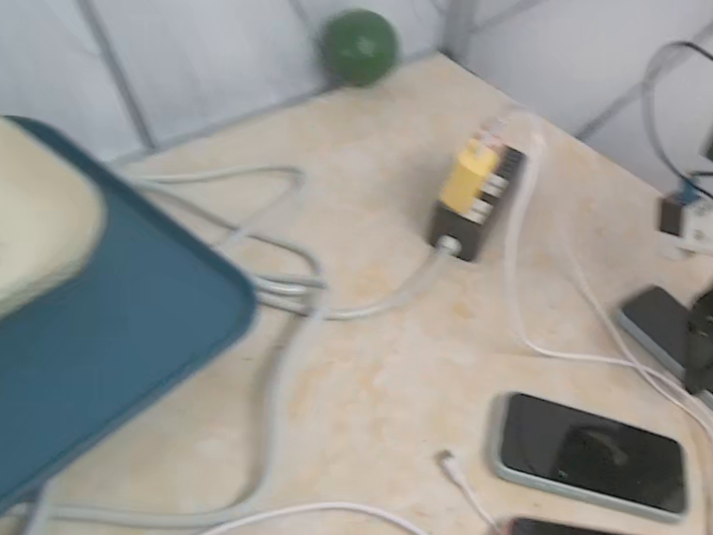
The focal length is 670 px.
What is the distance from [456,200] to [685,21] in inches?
14.78

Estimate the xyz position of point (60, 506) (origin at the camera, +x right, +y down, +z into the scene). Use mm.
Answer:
(-142, 117, 383)

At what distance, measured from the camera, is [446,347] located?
499mm

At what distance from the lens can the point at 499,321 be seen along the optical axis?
527 millimetres

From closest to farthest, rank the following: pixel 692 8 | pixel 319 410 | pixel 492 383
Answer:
pixel 319 410 < pixel 492 383 < pixel 692 8

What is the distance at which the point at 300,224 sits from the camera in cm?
58.1

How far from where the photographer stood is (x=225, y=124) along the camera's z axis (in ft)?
2.235

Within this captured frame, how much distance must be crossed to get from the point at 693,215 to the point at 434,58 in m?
0.435

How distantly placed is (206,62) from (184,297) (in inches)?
10.20

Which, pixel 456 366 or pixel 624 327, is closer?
pixel 456 366

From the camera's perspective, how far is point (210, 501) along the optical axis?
396 mm

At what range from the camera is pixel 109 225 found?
0.500 meters

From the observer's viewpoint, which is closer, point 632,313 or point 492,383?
point 492,383

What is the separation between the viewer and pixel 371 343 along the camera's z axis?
1.625 ft

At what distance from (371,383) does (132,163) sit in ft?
0.908

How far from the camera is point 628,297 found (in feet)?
1.826

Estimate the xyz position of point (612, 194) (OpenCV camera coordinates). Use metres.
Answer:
(0.274, -0.077, 0.693)

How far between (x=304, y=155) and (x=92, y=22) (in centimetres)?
16.4

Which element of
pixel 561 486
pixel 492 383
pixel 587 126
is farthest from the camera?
pixel 587 126

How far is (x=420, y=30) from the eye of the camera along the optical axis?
2.807 ft

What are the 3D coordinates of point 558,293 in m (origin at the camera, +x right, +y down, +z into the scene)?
(0.174, 0.019, 0.560)

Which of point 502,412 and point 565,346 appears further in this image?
point 565,346

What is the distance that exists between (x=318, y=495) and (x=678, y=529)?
239 millimetres
